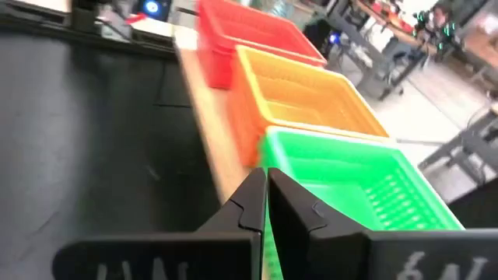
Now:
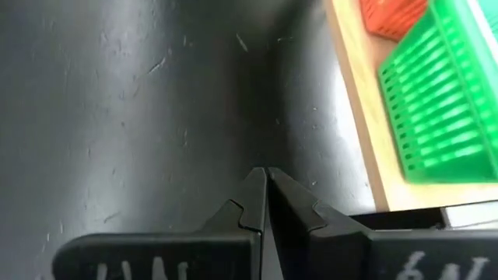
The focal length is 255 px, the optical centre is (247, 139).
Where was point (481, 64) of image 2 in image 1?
hidden
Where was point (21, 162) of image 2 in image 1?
out of view
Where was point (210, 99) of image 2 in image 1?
hidden
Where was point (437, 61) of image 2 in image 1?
hidden
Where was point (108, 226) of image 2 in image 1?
out of view
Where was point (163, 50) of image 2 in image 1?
[69, 195]
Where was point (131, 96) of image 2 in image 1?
[22, 256]
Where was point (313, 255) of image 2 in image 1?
on the gripper
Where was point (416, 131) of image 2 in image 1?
hidden
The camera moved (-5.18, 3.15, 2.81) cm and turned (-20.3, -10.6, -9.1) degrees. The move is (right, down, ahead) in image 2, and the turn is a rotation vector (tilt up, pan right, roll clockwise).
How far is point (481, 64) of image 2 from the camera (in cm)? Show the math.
Same point in image 1: hidden, so can't triangulate
Depth by eye ≈ 12.0 cm
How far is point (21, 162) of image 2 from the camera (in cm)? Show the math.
Same point in image 1: out of view, so can't triangulate
Depth by eye ≈ 22.3 cm
